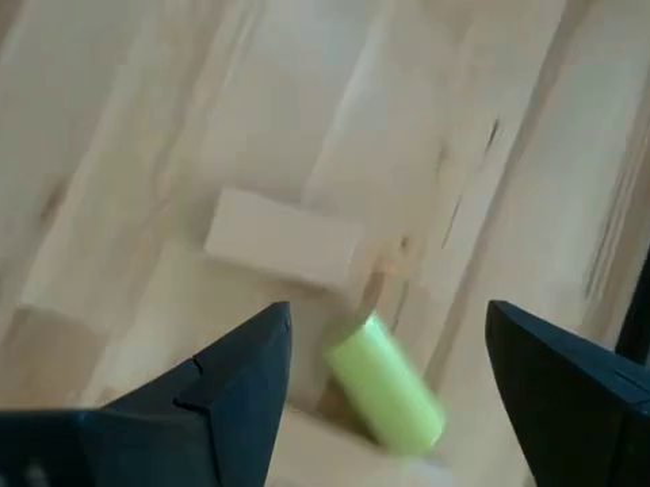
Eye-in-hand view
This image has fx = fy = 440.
Depth-wise, which is further back, the spot at (83,299) or the spot at (616,57)?
=> The spot at (616,57)
Depth-wise, which is further back, the spot at (554,142) or the spot at (52,194)?
=> The spot at (554,142)
Has the spot at (412,54) got more than 52 cm of space between it and the camera? Return a boolean.
=> False
What's the straight distance from the spot at (554,142) over to the spot at (616,57)? Roughly is fine.
=> 6 cm
